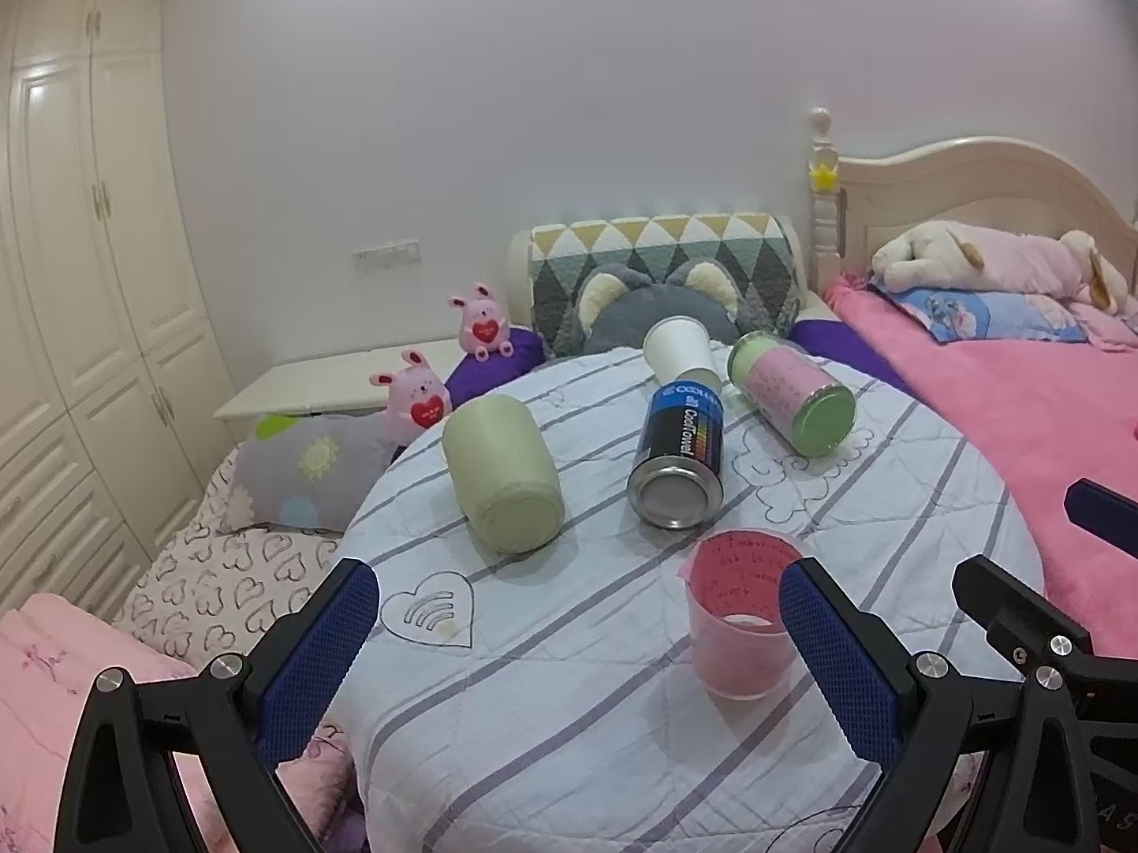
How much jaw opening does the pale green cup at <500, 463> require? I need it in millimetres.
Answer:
70
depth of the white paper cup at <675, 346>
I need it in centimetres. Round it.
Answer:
46
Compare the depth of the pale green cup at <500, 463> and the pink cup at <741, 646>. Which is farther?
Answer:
pale green cup
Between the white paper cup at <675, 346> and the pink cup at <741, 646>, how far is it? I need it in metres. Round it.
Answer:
0.33
